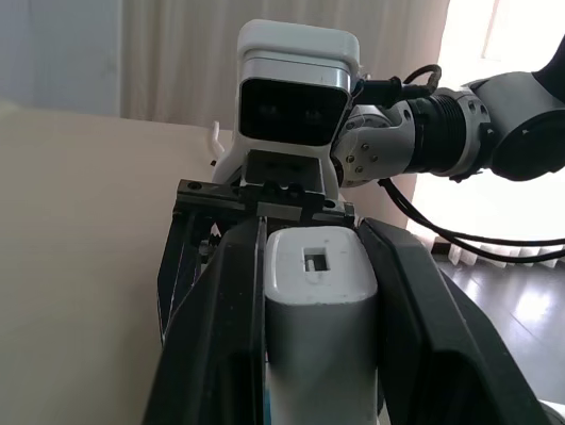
Check whether the point at (316,131) lies at a greater depth than the point at (451,96).
No
Let me know the depth of the point at (391,352).
Roughly 0.073m
Give the 3D distance separating the point at (422,307) and the point at (391,352).
Roughly 0.012m
